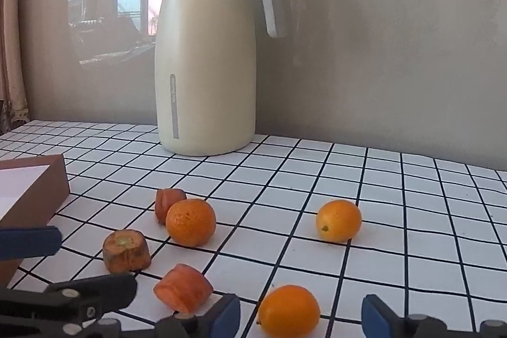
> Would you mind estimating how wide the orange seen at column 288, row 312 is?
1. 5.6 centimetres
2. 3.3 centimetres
2
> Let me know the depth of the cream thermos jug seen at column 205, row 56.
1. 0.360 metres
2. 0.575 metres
1
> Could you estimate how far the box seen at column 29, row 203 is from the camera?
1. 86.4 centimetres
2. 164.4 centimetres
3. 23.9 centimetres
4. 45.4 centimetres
3
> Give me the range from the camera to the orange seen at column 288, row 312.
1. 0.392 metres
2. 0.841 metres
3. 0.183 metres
3
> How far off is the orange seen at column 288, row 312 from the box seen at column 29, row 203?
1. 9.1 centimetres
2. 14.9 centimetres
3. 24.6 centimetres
3
